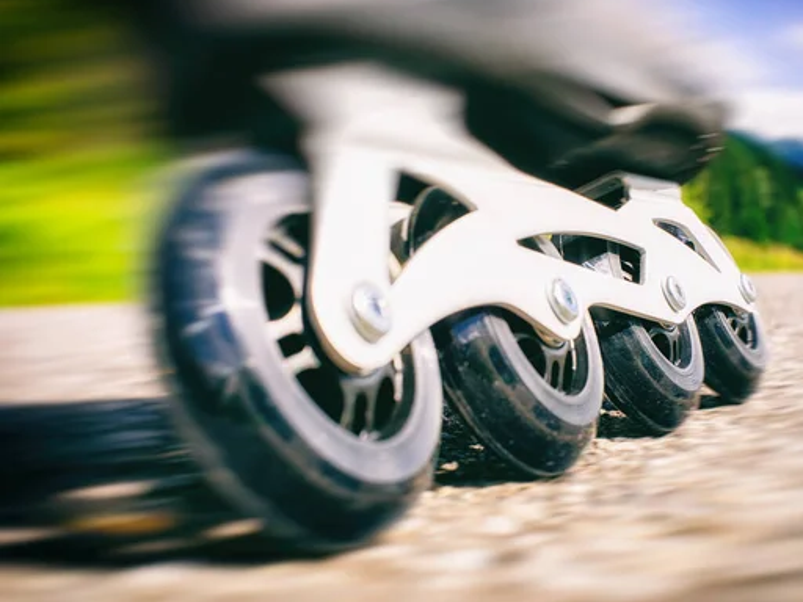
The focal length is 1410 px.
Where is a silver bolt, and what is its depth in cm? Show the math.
Pixel: (370, 312)
Endpoints: (364, 282), (377, 340)
Apparent size = sqrt((377 - 364)**2 + (340 - 282)**2) = 59 px
Actual size ~ 1.4 cm
Depth = focal length * actual size / apparent size = 1410 * 1.4 / 59 = 33.5 cm
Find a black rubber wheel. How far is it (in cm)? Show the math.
Pixel: (281, 367)
Endpoints: (190, 185), (366, 540)
Apparent size = sqrt((366 - 190)**2 + (540 - 185)**2) = 396 px
Actual size ~ 8.6 cm
Depth = focal length * actual size / apparent size = 1410 * 8.6 / 396 = 30.6 cm
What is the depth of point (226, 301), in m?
0.300
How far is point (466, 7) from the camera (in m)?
0.310
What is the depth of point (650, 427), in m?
0.431
